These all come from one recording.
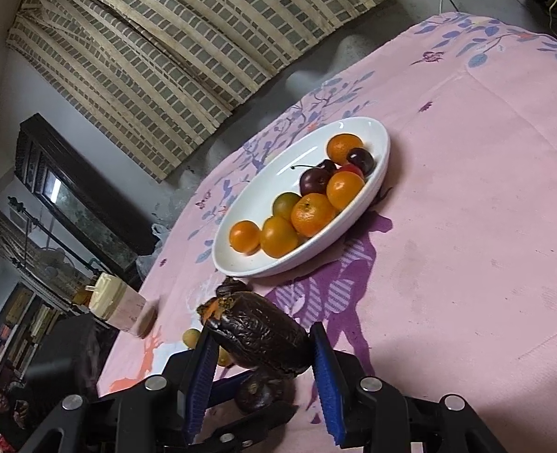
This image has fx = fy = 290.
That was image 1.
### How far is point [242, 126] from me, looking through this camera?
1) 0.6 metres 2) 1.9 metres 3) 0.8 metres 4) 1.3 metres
4) 1.3 metres

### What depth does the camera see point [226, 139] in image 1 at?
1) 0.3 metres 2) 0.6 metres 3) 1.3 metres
3) 1.3 metres

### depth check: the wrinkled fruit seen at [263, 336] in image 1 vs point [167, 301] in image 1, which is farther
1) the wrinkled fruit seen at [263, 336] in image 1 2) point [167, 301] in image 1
2) point [167, 301] in image 1

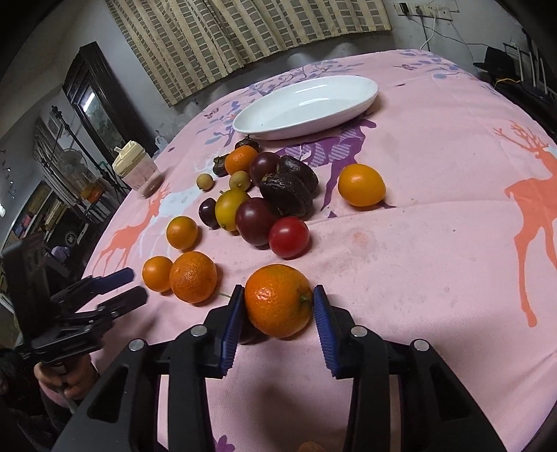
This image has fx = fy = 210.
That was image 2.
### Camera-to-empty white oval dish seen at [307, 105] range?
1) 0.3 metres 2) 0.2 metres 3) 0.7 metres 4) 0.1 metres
1) 0.3 metres

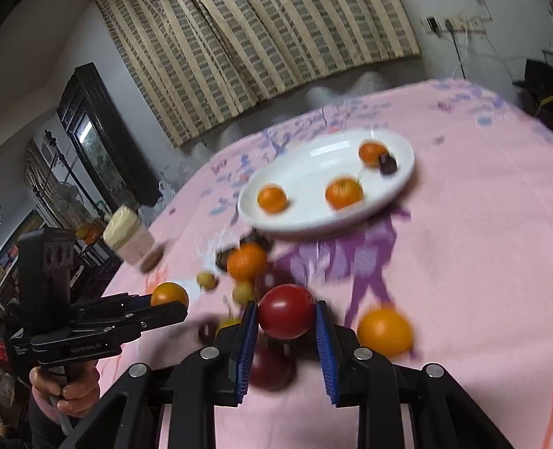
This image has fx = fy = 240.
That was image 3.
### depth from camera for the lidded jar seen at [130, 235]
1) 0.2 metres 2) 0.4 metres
2) 0.4 metres

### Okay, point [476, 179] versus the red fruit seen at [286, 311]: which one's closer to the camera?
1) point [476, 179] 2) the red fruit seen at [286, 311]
2) the red fruit seen at [286, 311]

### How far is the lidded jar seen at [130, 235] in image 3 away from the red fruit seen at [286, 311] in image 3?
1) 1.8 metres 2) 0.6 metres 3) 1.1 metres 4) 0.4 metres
4) 0.4 metres

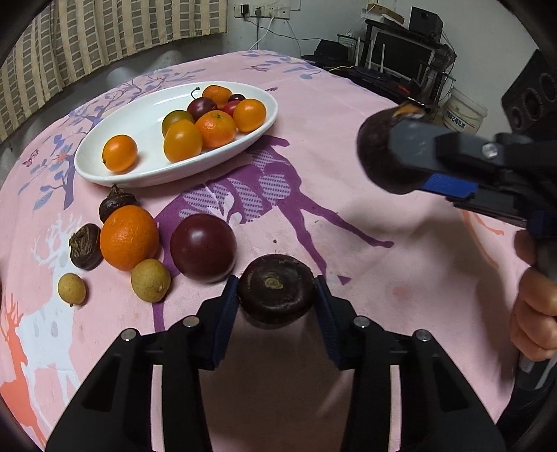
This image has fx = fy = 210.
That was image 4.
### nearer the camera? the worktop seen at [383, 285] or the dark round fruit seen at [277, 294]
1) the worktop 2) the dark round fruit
2) the dark round fruit

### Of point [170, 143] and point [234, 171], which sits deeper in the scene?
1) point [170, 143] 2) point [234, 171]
2) point [234, 171]

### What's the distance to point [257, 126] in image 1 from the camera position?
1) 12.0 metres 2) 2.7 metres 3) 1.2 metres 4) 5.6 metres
3) 1.2 metres

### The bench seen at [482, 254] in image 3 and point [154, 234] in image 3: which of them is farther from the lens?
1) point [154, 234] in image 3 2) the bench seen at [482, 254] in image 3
1) point [154, 234] in image 3

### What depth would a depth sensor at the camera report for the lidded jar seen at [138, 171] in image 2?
0.4 metres.

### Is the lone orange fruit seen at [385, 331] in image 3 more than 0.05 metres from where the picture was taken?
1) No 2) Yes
2) Yes

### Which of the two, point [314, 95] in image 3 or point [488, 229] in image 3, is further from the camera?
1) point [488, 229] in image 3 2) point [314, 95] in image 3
2) point [314, 95] in image 3

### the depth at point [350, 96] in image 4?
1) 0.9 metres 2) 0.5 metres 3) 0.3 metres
3) 0.3 metres

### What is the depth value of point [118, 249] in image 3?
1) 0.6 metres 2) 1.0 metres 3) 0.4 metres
3) 0.4 metres

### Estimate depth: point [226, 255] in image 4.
0.1 metres.

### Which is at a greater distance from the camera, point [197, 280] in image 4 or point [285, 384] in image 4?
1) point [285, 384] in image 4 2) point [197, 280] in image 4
2) point [197, 280] in image 4

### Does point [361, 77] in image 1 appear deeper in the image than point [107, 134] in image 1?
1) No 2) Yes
1) No

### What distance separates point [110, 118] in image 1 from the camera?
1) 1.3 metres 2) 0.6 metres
1) 1.3 metres

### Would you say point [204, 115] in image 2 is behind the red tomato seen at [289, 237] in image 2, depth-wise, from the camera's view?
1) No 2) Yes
2) Yes

